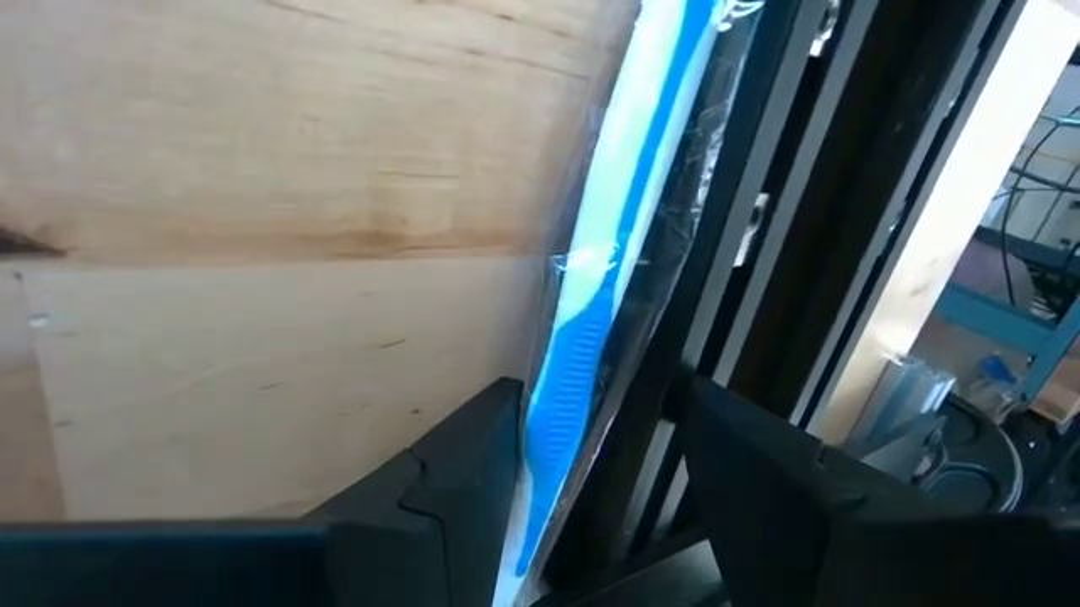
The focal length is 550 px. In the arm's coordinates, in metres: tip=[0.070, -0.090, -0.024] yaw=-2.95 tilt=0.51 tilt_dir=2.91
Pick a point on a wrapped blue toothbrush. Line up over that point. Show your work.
Wrapped blue toothbrush: at (583, 339)
Going straight down, the gripper lands at: (603, 395)
Offset right in the image: about -0.008 m
Offset up in the image: about 0.021 m
Image right, in the arm's axes = (cos(yaw), sin(yaw)) = (cos(-2.95), sin(-2.95)) = (-0.982, -0.190)
Image up, in the arm's axes = (-sin(yaw), cos(yaw)) = (0.190, -0.982)
Move = offset right * image right + offset up * image up = -0.008 * (-0.982, -0.190) + 0.021 * (0.190, -0.982) = (0.012, -0.019) m
Goal = tip + move = (0.070, -0.090) + (0.012, -0.019) = (0.082, -0.109) m
Distance to move = sqrt(0.012^2 + (-0.019)^2) = 0.022 m
Lined up already (within 0.02 m)? 0.022 >= 0.02, so no
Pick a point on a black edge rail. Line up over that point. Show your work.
Black edge rail: at (743, 253)
Going straight down, the gripper lands at: (603, 395)
Offset right in the image: about 0.028 m
Offset up in the image: about 0.027 m
Image right, in the arm's axes = (cos(yaw), sin(yaw)) = (cos(-2.95), sin(-2.95)) = (-0.982, -0.190)
Image up, in the arm's axes = (-sin(yaw), cos(yaw)) = (0.190, -0.982)
Move = offset right * image right + offset up * image up = 0.028 * (-0.982, -0.190) + 0.027 * (0.190, -0.982) = (-0.022, -0.032) m
Goal = tip + move = (0.070, -0.090) + (-0.022, -0.032) = (0.048, -0.122) m
Distance to move = sqrt((-0.022)^2 + (-0.032)^2) = 0.039 m
Lined up already (within 0.02 m)? 0.039 >= 0.02, so no
